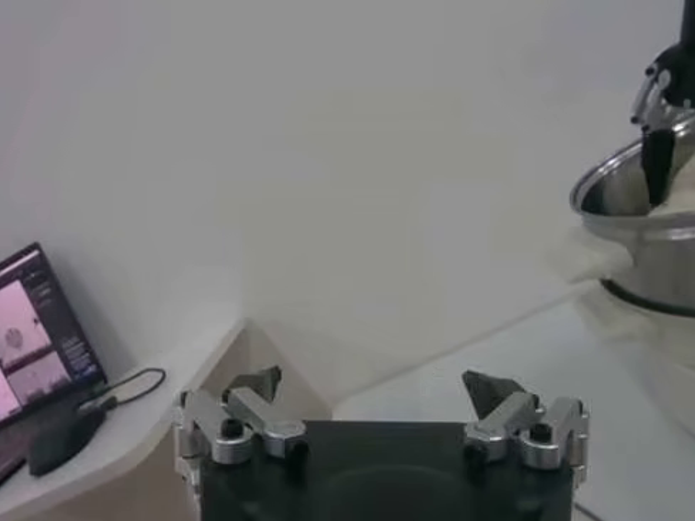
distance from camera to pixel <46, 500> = 45 cm
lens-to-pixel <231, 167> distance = 70 cm
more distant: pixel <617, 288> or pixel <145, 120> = pixel <145, 120>
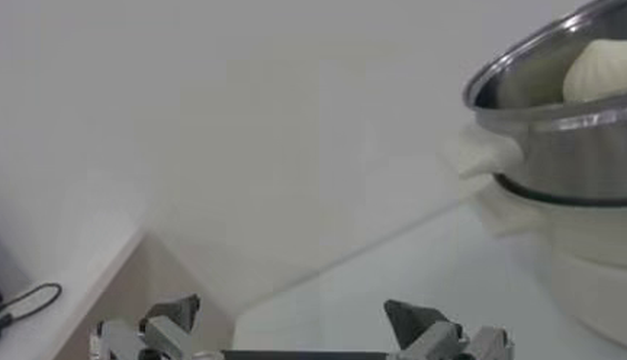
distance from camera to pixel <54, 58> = 66 cm
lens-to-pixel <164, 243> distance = 74 cm
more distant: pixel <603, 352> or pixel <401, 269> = pixel <401, 269>
